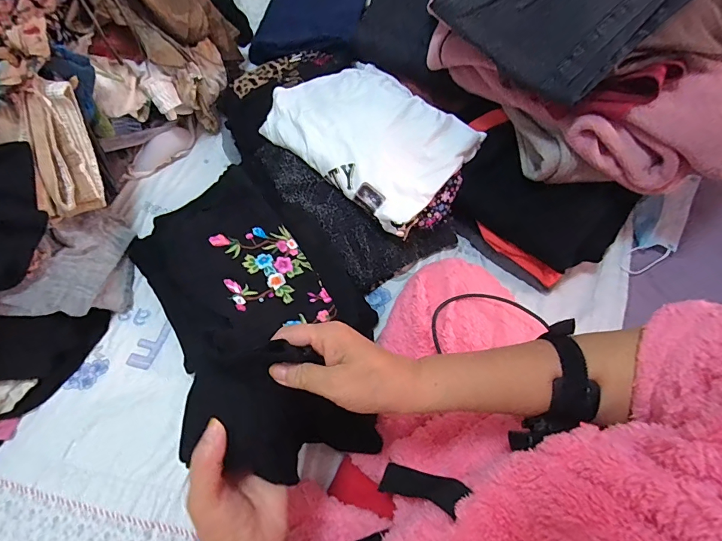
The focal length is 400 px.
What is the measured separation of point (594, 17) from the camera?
508mm

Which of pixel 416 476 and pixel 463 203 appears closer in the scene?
pixel 416 476

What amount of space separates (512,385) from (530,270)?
1.220 feet

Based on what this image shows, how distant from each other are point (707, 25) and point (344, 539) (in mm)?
751

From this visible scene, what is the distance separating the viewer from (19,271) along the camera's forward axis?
0.528 m

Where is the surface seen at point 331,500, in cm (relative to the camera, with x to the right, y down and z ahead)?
(-3.5, 27.8, 48.5)

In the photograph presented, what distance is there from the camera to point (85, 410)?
569mm

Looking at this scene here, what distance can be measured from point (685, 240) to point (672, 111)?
26.2 cm

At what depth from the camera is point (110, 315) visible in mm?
643

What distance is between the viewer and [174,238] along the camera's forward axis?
614 millimetres

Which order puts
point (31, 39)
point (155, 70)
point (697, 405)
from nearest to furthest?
1. point (697, 405)
2. point (31, 39)
3. point (155, 70)

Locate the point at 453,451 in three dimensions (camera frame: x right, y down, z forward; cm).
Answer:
(9.6, 18.9, 41.7)

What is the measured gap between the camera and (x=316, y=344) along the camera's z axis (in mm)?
327

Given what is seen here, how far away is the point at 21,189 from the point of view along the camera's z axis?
21.06 inches

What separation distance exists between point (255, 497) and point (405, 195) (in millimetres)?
446

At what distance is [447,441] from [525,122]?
0.469 metres

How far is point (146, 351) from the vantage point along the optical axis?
612 millimetres

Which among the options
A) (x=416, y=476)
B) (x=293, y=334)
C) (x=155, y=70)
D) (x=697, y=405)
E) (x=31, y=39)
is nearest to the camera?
(x=697, y=405)

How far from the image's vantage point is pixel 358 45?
75.6 centimetres

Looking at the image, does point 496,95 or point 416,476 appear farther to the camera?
point 496,95

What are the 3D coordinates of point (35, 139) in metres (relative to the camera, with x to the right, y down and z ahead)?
(-0.447, -0.180, 0.549)

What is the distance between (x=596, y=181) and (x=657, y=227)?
19.1 cm
